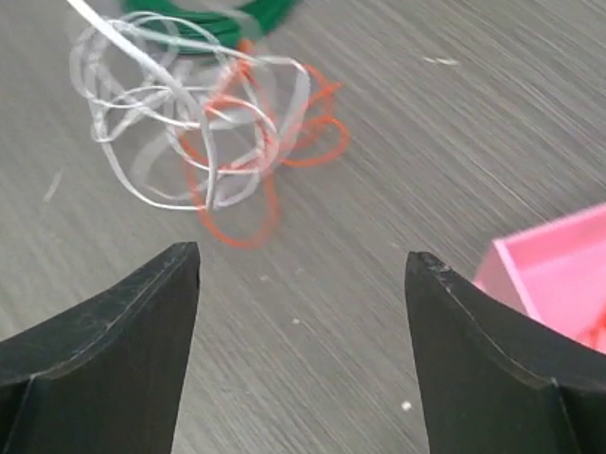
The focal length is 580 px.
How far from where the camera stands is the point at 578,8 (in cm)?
41.7

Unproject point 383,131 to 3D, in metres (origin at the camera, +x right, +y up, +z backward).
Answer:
(0.055, 0.066, -0.398)

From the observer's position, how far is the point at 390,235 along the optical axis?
0.37 meters

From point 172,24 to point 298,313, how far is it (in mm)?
248

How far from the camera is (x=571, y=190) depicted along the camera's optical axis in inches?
14.46

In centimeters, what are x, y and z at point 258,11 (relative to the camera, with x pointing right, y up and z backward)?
(-3.4, 16.6, -43.9)

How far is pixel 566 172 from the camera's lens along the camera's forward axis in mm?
372

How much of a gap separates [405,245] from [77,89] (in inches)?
10.76

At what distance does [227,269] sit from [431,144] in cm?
15.9

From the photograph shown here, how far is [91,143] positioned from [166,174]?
6.6 centimetres

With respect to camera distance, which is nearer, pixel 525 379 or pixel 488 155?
pixel 525 379

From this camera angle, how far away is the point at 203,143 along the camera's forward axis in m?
0.41

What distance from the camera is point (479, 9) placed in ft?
1.40

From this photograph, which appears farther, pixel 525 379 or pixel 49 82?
pixel 49 82

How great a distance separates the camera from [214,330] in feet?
1.18

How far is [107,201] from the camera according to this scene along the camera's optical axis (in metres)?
0.40

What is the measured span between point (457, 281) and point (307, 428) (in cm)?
24.1

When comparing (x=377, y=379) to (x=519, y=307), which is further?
(x=377, y=379)

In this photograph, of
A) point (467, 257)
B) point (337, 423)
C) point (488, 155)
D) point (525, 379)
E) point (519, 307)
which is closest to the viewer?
point (525, 379)

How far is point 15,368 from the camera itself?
0.07 m

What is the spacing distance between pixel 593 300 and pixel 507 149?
11.0cm

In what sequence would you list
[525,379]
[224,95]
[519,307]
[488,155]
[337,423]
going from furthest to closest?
[224,95] → [488,155] → [337,423] → [519,307] → [525,379]

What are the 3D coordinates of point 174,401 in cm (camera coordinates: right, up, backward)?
(-2.8, -3.7, -12.7)
